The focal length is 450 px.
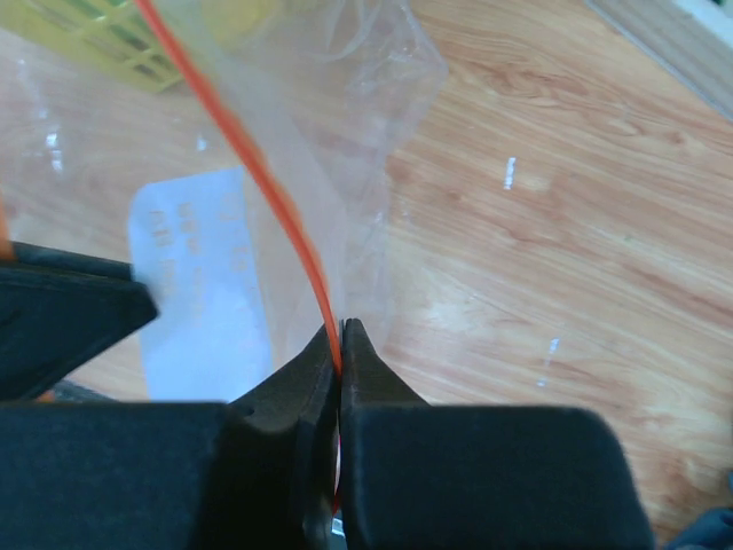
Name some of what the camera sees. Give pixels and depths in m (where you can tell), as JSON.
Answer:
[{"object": "zipper", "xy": [268, 190]}, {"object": "white label", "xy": [195, 287]}, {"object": "bag", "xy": [332, 127], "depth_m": 0.362}]

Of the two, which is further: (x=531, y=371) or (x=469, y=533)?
(x=531, y=371)

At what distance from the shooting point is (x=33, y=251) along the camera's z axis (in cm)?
12.2

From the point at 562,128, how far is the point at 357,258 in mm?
195

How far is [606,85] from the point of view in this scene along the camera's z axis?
35.4 cm

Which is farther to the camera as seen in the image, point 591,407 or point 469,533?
point 591,407

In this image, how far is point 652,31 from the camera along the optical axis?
0.33 meters

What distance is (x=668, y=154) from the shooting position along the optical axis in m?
0.35

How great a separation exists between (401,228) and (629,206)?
7.24 inches

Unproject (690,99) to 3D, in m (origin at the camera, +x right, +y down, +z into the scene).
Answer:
(0.261, -0.138, 0.352)

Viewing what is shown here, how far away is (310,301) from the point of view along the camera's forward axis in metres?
0.37

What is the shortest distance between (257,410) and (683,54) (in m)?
0.41

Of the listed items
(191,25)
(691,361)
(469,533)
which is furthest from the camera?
(691,361)

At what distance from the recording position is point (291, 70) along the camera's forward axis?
13.92 inches

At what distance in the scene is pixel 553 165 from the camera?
35.7cm

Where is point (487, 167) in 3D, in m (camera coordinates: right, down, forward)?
(0.100, -0.084, 0.358)

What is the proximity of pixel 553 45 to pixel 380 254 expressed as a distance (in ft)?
0.72

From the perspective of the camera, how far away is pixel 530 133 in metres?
0.36
